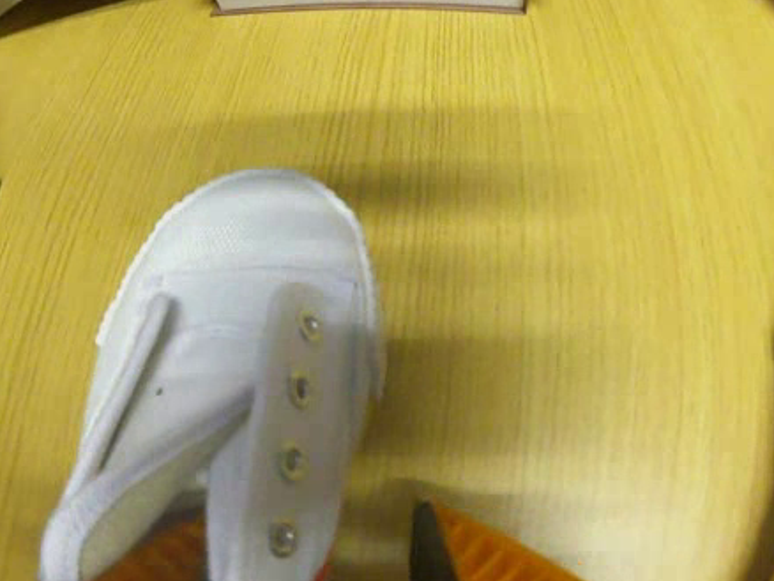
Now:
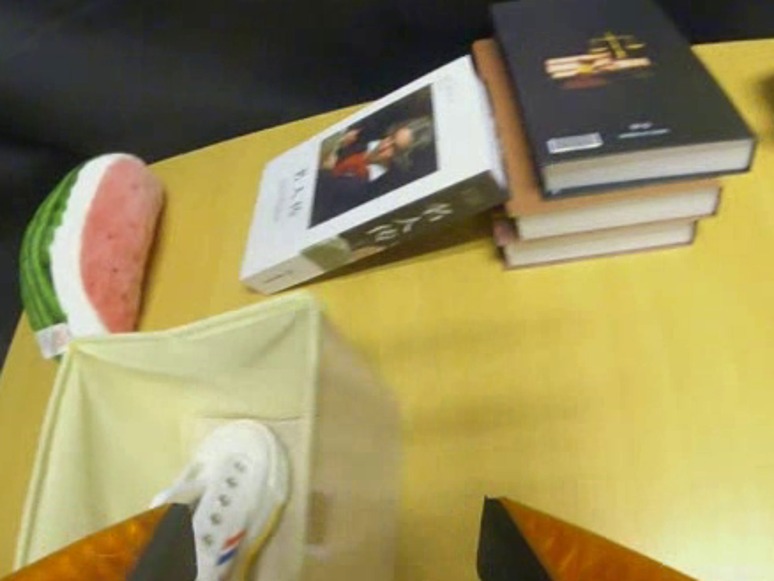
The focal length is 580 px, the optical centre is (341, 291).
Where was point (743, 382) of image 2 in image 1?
[552, 223]
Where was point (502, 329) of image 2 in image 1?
[167, 94]
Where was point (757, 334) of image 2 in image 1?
[599, 152]
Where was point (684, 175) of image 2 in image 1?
out of view
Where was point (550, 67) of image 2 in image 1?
out of view
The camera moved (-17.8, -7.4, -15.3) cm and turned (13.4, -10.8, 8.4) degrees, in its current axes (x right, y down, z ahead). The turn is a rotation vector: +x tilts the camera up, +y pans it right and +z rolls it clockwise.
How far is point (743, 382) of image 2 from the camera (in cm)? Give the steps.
Same point in image 1: (552, 223)
Lens distortion: too large to triangulate
Depth by eye: about 35.0 cm
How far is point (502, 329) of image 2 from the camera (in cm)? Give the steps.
Same point in image 1: (167, 94)
Lens distortion: too large to triangulate
Depth by eye: about 46.0 cm
